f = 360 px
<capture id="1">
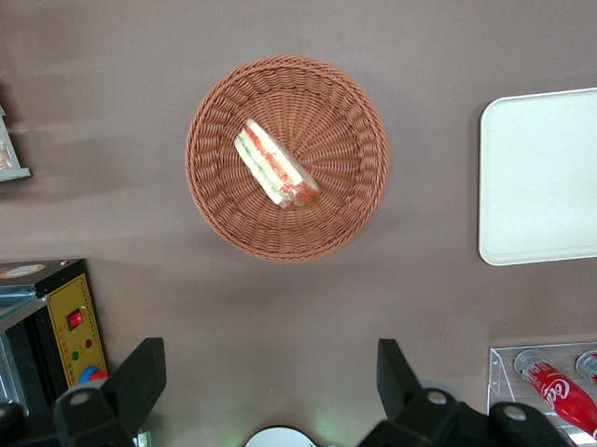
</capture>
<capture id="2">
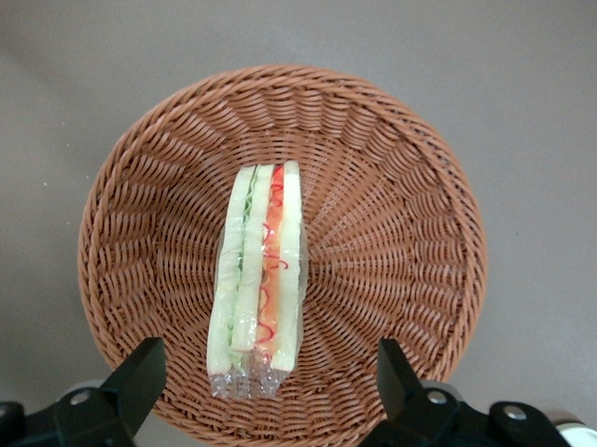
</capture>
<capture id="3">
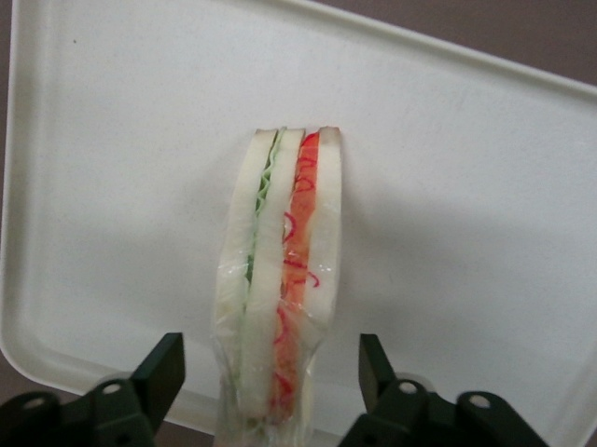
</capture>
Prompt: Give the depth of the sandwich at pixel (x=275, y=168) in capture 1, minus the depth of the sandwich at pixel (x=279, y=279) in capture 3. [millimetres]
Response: 320 millimeters

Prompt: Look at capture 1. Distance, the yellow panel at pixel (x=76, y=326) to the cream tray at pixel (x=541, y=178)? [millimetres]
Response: around 781 millimeters

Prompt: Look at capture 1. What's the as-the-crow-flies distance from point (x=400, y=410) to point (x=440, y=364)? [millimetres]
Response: around 613 millimeters

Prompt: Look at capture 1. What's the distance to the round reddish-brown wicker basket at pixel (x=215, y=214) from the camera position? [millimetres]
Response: around 549 millimeters

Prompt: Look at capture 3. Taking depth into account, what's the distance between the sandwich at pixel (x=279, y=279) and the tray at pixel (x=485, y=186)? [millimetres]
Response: around 127 millimeters

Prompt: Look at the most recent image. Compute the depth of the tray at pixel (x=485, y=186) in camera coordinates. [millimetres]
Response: around 197 millimeters

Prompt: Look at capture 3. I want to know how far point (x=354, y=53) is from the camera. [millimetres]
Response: around 185 millimeters

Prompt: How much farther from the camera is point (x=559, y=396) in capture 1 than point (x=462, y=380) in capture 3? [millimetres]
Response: 306 millimeters

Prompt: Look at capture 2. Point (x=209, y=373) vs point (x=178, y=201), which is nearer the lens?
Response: point (x=209, y=373)

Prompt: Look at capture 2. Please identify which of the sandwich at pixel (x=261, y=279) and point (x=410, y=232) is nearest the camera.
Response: the sandwich at pixel (x=261, y=279)

